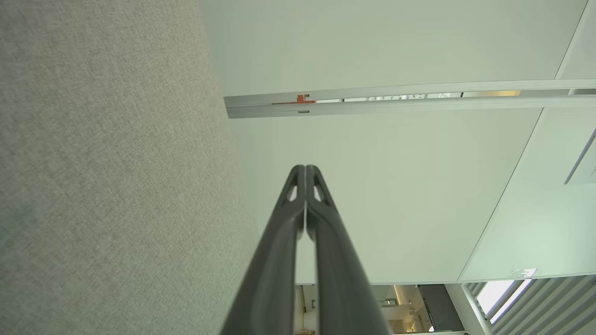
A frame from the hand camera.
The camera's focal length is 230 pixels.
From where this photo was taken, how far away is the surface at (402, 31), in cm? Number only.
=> 58.2
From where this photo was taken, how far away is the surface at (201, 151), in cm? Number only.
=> 28.6
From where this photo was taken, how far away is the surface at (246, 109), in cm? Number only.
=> 71.7
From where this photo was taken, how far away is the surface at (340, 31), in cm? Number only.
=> 59.2
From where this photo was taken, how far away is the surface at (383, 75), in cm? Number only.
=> 64.2
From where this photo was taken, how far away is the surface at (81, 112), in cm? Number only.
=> 14.0
